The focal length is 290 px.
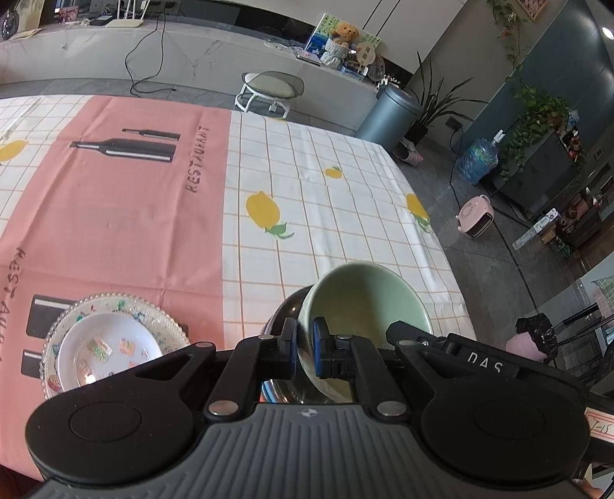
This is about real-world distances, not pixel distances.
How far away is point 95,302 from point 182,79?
1.386m

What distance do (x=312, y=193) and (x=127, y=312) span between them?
1.006ft

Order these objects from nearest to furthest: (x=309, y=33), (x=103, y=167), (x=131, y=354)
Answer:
1. (x=131, y=354)
2. (x=103, y=167)
3. (x=309, y=33)

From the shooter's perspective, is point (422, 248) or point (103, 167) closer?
point (103, 167)

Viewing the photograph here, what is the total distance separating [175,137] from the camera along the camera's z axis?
374 millimetres

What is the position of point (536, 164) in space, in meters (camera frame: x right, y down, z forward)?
(2.109, -0.854, 1.910)

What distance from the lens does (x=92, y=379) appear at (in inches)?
6.49

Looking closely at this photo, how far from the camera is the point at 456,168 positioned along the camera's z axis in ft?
6.856

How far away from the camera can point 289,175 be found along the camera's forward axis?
0.428 metres

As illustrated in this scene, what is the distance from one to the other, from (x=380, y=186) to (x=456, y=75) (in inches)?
68.71

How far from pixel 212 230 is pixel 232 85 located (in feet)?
4.135

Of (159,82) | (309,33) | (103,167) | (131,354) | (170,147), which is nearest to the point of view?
(131,354)

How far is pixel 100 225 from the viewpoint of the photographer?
251 millimetres

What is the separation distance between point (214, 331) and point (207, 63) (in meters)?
1.370

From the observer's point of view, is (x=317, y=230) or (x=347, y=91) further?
(x=347, y=91)

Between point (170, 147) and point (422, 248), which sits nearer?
point (170, 147)

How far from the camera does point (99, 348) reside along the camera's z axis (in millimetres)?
179

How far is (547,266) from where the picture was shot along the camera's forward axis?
7.185 ft

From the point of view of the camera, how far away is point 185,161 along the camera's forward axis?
35.4 cm

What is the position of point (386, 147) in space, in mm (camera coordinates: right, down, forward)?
(434, -603, 1470)

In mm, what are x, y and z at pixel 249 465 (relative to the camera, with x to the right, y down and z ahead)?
(-11, 38, 42)

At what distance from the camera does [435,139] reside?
78.89 inches

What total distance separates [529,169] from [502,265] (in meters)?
1.249
